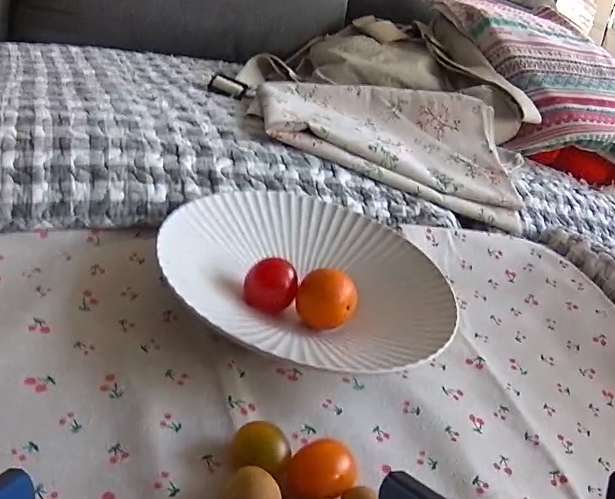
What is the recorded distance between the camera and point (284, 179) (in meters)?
0.503

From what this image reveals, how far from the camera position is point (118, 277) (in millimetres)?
376

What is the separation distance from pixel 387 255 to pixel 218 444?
227 mm

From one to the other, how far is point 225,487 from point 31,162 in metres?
0.311

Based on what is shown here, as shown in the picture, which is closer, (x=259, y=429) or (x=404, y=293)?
(x=259, y=429)

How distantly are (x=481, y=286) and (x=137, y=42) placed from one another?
654 millimetres

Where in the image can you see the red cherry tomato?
(270, 286)

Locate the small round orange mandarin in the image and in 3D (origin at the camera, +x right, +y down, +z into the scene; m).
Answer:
[327,298], at (0.013, 0.032, 0.364)

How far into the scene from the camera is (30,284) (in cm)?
34.6

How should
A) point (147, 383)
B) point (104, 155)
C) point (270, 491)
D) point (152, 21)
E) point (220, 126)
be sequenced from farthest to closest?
point (152, 21) → point (220, 126) → point (104, 155) → point (147, 383) → point (270, 491)

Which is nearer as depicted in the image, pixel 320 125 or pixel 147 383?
pixel 147 383

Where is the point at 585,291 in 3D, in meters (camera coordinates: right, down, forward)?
(0.285, 0.030, 0.511)

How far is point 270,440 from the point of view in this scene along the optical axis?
26.2 centimetres

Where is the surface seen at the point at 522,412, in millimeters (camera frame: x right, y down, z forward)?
(160, 109, 366)

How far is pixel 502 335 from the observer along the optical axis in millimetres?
445

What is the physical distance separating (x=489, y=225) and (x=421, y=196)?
8.9 cm

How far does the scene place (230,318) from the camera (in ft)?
1.101

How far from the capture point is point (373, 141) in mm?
571

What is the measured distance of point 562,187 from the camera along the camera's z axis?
0.730 m
